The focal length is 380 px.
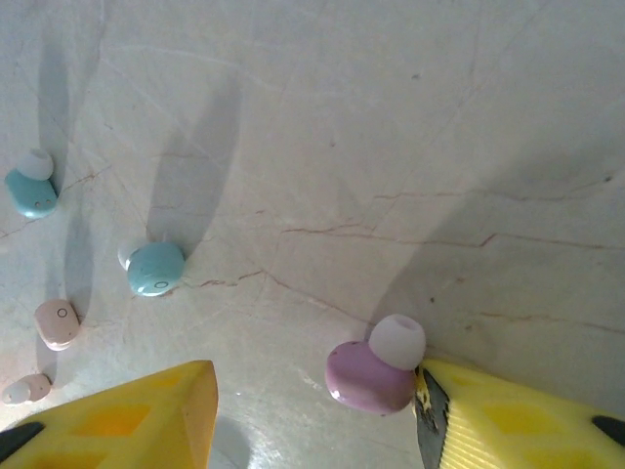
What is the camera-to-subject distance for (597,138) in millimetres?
64

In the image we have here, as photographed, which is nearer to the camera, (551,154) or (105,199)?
(551,154)

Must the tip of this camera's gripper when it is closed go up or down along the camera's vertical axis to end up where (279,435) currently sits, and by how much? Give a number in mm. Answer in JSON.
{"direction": "down", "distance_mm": 30}

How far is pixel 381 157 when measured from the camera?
3.31 inches

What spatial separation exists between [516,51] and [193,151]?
0.09 metres

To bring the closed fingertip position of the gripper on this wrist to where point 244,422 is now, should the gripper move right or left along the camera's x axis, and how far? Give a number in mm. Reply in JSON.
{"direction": "left", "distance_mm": 24}

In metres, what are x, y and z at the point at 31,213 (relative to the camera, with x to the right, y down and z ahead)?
(-0.112, -0.009, 0.154)

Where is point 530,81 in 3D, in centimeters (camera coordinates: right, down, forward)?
(3.9, -2.7, 6.7)

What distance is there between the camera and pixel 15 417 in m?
0.27

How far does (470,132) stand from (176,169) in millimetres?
85

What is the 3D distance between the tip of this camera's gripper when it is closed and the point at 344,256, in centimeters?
3.1

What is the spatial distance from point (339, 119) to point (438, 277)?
42 millimetres

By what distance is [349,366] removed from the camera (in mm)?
88

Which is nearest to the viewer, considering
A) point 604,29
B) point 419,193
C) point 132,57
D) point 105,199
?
point 604,29

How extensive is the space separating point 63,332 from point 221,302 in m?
0.10

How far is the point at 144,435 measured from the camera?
0.06 meters

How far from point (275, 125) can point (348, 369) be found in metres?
0.06

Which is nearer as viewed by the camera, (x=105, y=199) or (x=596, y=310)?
(x=596, y=310)

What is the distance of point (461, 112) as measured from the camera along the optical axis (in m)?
0.07

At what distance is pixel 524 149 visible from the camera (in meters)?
0.07

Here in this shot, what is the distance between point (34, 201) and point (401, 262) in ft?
0.48

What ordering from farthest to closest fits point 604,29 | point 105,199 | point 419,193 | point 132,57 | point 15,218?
point 15,218, point 105,199, point 132,57, point 419,193, point 604,29

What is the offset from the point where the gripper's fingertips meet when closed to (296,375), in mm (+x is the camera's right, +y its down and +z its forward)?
(-5, 7, 22)

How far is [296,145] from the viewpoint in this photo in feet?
0.31

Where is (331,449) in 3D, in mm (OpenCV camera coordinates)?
(7, 64, 114)

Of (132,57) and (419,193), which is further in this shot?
(132,57)

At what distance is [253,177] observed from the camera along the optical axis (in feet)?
0.34
